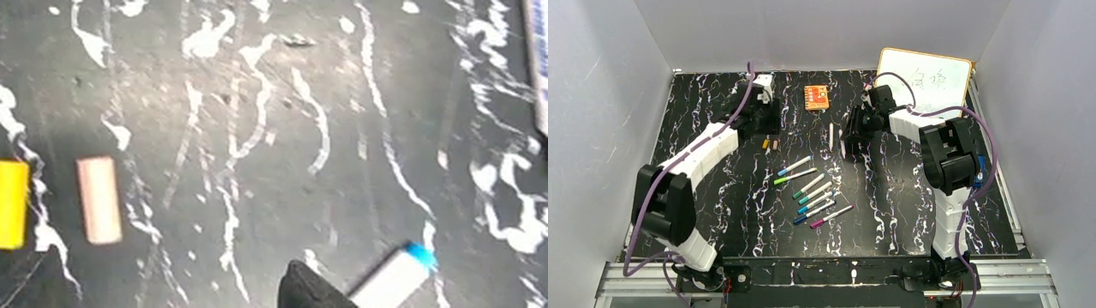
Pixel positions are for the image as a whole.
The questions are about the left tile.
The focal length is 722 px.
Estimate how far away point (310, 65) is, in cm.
27.5
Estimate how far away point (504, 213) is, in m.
0.288
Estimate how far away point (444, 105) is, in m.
0.283
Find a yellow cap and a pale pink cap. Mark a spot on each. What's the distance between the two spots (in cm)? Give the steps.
Yellow cap: pixel (8, 202), depth ≈ 25.3 cm
Pale pink cap: pixel (98, 198), depth ≈ 25.8 cm
Difference across the image ≈ 3.1 cm
Depth difference = 25.8 - 25.3 = 0.5 cm
Straight-line distance = √(difference across the image² + depth difference²) = √(3.1² + 0.5²) = 3.1 cm
